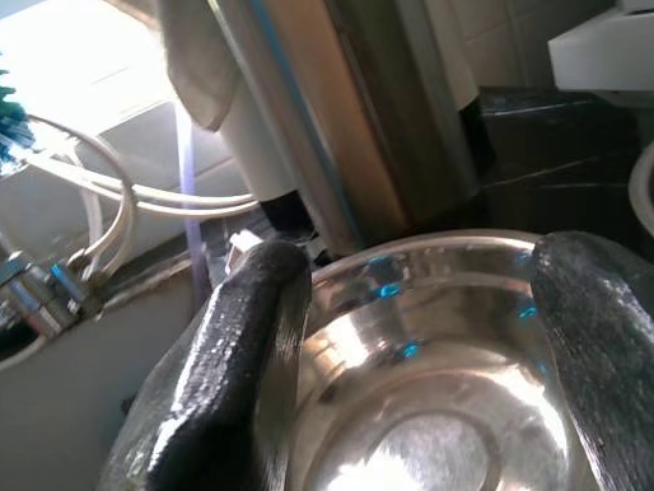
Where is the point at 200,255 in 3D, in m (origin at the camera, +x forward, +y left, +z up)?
(0.453, 0.114, -0.009)

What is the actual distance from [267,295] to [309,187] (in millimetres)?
237

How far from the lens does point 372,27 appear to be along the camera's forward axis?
26.8cm

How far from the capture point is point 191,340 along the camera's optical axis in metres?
0.066

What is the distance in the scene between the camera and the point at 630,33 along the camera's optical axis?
411 millimetres

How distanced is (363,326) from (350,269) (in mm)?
24

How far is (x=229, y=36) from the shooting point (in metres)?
0.265

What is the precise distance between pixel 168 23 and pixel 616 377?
341mm

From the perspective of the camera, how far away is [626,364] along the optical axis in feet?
0.207

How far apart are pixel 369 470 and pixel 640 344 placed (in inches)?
5.38

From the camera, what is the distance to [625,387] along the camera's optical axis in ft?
0.207

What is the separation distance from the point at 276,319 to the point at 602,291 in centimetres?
4.7

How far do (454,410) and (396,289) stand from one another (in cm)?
5.1

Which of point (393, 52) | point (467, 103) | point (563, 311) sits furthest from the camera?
point (467, 103)

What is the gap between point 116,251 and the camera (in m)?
0.333

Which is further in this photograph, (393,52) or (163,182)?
(163,182)

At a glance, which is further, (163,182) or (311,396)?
(163,182)

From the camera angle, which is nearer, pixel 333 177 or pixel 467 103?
pixel 333 177

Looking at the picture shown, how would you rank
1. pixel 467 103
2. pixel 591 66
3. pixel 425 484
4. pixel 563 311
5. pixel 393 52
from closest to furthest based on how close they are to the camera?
1. pixel 563 311
2. pixel 425 484
3. pixel 393 52
4. pixel 467 103
5. pixel 591 66

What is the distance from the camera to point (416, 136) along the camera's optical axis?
0.286 meters

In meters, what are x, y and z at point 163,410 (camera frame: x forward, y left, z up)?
(0.057, 0.019, -0.019)

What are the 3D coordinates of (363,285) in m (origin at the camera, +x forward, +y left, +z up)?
(0.203, -0.015, -0.016)

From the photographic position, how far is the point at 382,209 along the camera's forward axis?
0.298 meters
